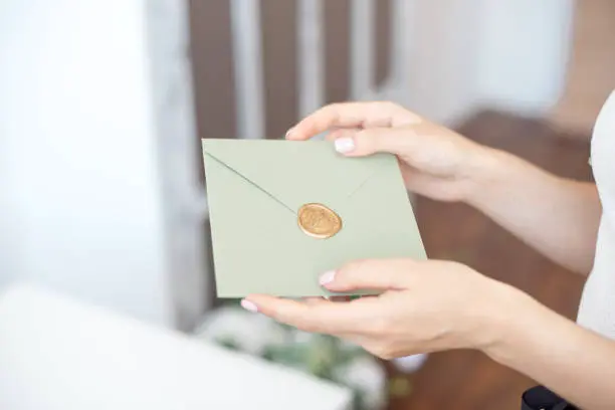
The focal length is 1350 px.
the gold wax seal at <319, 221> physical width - 0.028 metres
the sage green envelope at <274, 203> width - 0.126 metres
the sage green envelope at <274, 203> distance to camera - 0.847 metres
